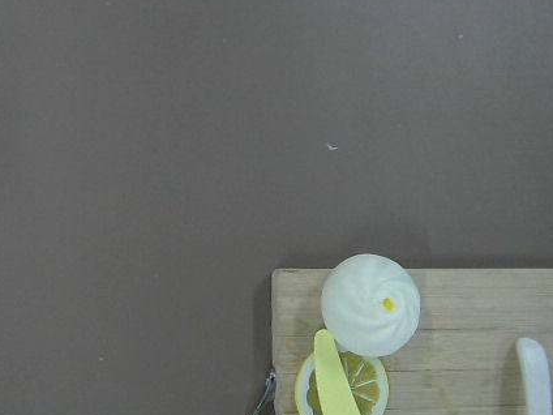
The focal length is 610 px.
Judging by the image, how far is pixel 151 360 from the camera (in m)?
0.369

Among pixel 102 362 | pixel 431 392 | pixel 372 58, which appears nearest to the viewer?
pixel 102 362

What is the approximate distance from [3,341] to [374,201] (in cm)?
25.1

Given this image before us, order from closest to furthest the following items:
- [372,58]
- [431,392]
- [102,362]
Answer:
[102,362], [431,392], [372,58]

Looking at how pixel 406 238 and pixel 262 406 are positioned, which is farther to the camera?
pixel 406 238

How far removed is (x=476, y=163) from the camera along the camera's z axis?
43.8 centimetres

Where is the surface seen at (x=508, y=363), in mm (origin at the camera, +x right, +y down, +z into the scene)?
(148, 100, 409)

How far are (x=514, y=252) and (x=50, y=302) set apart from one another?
31.0cm

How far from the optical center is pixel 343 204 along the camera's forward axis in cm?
41.1

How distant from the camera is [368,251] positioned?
0.411m

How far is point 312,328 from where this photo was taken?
1.244ft

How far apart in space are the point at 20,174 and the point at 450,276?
281mm

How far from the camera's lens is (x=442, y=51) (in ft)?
1.455

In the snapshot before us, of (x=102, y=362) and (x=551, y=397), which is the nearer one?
(x=102, y=362)

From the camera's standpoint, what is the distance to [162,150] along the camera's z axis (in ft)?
1.267

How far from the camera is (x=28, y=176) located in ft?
1.195

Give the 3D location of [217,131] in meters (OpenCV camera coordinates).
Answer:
(-0.039, -0.050, 0.396)

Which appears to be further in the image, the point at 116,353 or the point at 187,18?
the point at 187,18

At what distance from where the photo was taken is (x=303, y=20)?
0.421m

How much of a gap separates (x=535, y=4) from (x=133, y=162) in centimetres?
32.3

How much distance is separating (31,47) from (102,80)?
4.9 centimetres

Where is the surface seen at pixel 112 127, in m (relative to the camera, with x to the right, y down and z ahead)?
(-0.105, -0.051, 0.380)

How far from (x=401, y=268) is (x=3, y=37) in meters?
0.288
